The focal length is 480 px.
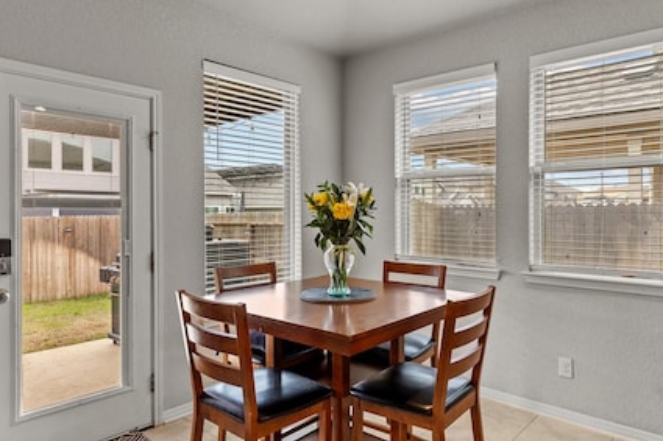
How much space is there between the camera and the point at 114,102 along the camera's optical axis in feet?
9.20

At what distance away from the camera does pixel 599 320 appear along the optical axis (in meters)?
2.82

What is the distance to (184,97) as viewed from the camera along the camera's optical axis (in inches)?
123

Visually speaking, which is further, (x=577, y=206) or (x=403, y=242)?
(x=403, y=242)

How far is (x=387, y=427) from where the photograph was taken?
261 centimetres

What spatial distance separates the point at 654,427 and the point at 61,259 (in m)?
3.40

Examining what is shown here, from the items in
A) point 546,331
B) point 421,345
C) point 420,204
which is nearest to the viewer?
point 421,345

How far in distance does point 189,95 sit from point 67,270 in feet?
4.21

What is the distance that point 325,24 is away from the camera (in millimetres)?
3473

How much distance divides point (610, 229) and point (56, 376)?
10.7ft

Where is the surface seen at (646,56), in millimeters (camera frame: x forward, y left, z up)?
(2652, -1826, 947)

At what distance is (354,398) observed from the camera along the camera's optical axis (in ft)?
6.29

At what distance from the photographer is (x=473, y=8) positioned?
123 inches

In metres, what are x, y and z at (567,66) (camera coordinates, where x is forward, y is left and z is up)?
(2.94, -1.50, 0.98)

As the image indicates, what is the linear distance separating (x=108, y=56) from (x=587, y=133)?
113 inches

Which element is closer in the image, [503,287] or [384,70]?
[503,287]

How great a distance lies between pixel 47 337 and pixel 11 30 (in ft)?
5.18

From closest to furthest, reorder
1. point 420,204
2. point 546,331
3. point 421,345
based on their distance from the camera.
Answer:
point 421,345, point 546,331, point 420,204

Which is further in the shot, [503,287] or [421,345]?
[503,287]

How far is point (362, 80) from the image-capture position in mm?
4085

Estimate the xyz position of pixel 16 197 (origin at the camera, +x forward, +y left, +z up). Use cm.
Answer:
(249, 157, 12)

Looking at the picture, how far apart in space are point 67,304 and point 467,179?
2.67m

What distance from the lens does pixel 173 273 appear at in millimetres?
3090
